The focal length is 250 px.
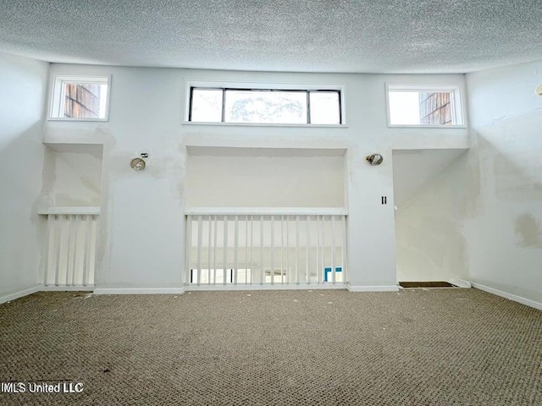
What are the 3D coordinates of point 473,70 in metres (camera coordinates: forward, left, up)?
(2.88, -2.31, 1.51)

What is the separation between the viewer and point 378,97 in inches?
120

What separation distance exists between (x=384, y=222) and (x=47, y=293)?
12.6 ft

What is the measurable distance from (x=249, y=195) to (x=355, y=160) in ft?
5.01

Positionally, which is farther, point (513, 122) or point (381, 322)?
point (513, 122)

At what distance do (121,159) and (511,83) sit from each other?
4.23 metres

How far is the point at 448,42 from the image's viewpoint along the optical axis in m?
2.17

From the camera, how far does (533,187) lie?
2.38 metres

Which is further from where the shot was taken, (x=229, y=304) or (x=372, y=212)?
(x=372, y=212)

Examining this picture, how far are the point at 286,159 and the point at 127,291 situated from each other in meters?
2.38

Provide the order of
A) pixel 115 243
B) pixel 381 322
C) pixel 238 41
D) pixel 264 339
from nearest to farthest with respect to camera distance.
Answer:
1. pixel 264 339
2. pixel 381 322
3. pixel 238 41
4. pixel 115 243

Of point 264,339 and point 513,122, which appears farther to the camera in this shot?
point 513,122

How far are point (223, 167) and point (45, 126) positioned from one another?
6.65 ft

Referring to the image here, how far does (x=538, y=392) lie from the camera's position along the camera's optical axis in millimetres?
1116

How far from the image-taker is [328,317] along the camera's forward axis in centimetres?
203

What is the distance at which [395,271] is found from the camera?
290 centimetres

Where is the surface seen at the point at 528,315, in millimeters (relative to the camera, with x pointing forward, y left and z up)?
(2082, -2121, -933)

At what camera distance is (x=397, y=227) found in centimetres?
423

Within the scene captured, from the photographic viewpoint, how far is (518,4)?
167 centimetres

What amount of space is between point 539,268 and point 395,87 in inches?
93.4

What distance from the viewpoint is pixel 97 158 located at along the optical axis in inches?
122

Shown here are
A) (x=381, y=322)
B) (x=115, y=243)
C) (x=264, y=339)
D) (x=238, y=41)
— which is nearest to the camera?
(x=264, y=339)

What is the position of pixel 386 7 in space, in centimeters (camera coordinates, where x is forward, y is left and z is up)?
(177, -81, 137)
